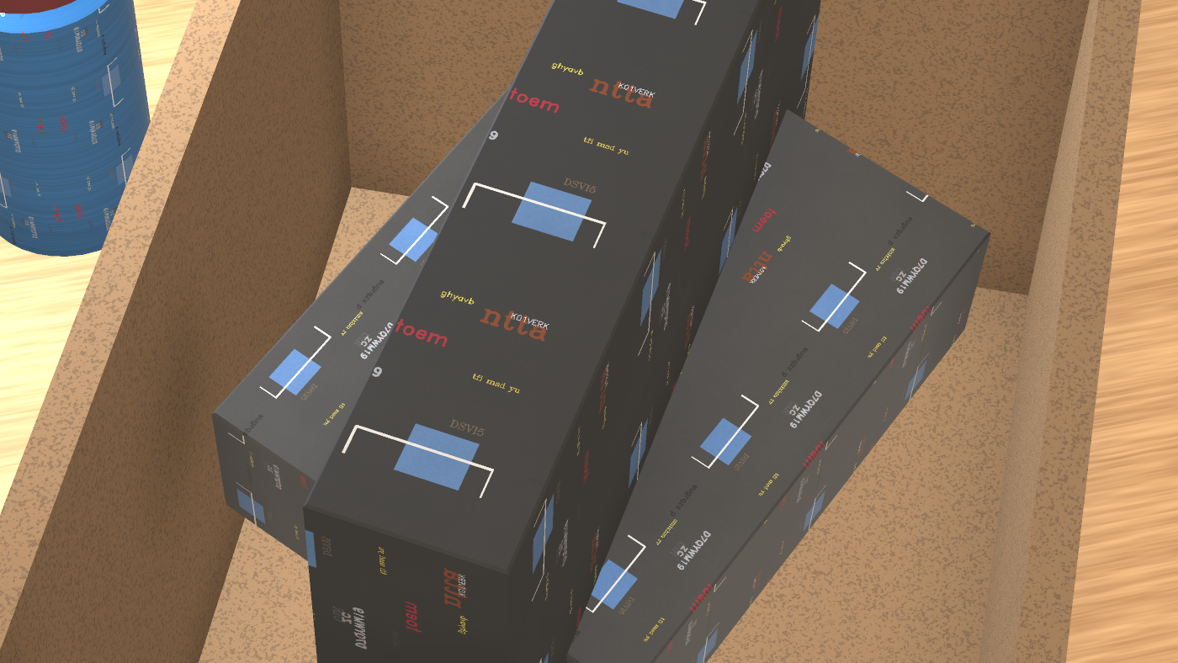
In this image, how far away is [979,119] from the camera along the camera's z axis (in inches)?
44.33

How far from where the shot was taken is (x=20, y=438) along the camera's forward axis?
1150 mm

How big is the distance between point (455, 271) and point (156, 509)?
0.646 ft

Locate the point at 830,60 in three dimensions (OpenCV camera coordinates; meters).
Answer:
(0.088, -0.099, 1.117)

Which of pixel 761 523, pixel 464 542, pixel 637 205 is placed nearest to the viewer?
pixel 464 542

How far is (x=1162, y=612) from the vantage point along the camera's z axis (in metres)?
1.111

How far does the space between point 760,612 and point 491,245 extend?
0.304 meters

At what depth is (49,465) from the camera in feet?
2.863

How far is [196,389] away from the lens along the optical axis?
3.330 ft

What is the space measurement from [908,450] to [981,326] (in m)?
0.068

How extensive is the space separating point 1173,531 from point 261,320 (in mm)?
345

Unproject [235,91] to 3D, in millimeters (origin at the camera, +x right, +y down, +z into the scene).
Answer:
(-116, -79, 1001)

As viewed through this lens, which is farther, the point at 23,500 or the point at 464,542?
the point at 23,500

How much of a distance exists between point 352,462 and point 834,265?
9.52 inches

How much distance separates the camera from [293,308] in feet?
3.775

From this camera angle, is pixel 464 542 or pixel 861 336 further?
pixel 861 336

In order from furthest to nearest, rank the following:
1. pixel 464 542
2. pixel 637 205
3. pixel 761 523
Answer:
pixel 761 523
pixel 637 205
pixel 464 542

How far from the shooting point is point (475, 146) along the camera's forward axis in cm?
100.7

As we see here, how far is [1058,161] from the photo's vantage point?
1115 millimetres

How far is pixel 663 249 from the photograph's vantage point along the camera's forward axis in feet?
2.830

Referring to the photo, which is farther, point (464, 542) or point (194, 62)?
point (194, 62)

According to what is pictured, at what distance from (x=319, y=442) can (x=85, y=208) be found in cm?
26.6

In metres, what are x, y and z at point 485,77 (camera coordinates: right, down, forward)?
(-0.039, -0.096, 1.160)
